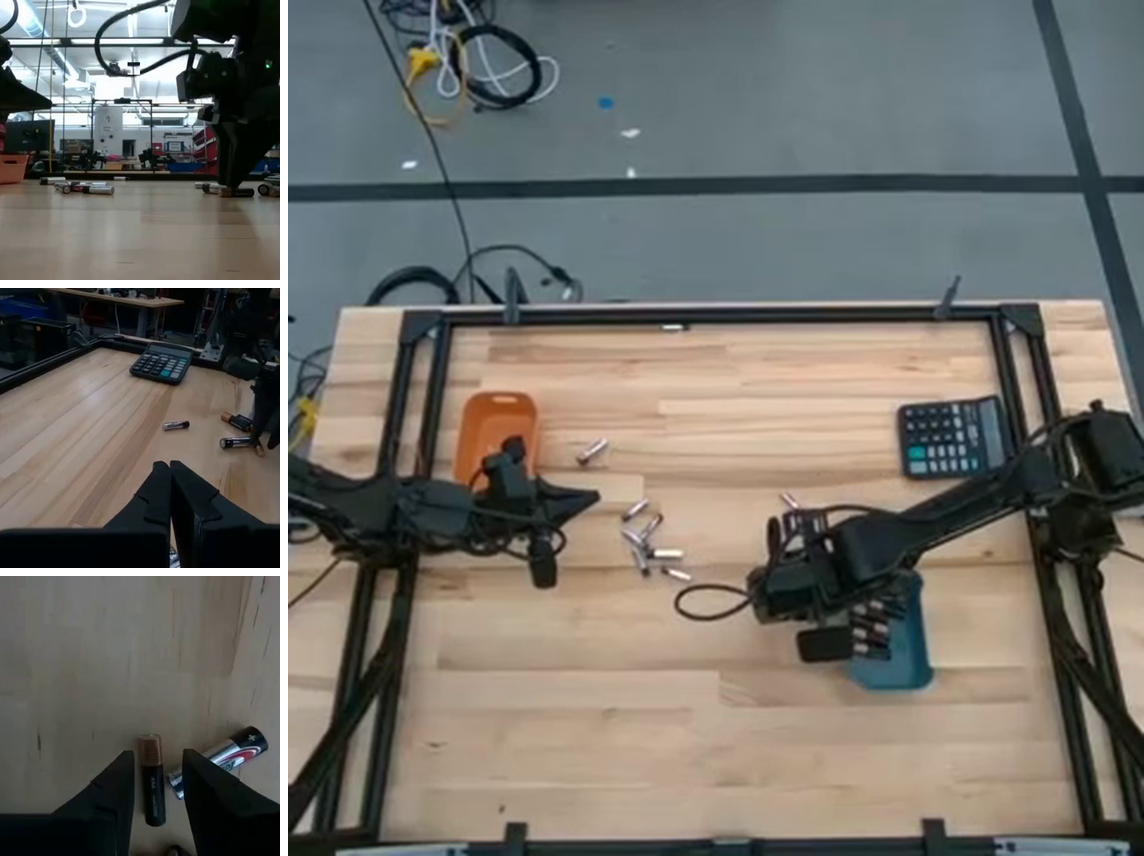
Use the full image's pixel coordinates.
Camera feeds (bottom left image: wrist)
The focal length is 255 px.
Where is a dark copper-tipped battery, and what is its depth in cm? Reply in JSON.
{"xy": [151, 780], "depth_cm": 12.0}
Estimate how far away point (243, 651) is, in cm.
12.3
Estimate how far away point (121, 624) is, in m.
0.11
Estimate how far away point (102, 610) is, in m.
0.11
